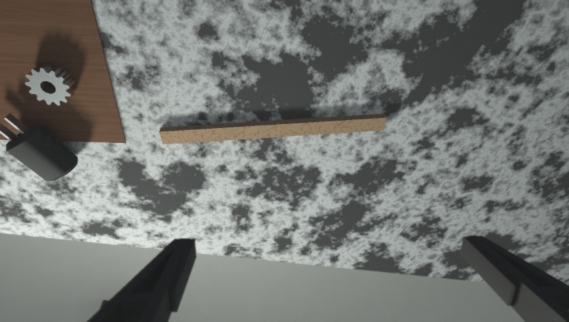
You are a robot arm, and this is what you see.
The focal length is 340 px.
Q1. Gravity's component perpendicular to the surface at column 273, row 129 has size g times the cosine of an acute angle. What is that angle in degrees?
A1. 0

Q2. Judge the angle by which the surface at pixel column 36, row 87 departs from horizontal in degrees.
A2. 1

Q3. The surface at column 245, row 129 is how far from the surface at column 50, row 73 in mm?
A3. 136

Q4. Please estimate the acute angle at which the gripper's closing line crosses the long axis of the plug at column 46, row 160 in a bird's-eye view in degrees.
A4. 62

